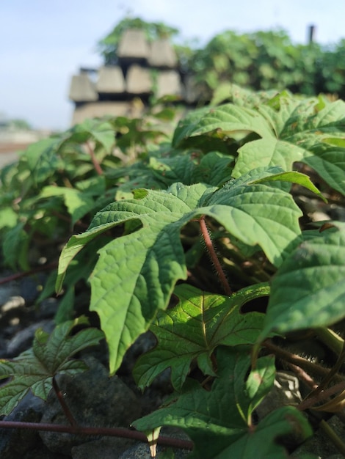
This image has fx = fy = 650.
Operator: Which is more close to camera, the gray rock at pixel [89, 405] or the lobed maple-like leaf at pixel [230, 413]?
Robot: The lobed maple-like leaf is closer.
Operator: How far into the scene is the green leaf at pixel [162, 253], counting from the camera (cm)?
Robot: Roughly 28.7 centimetres.
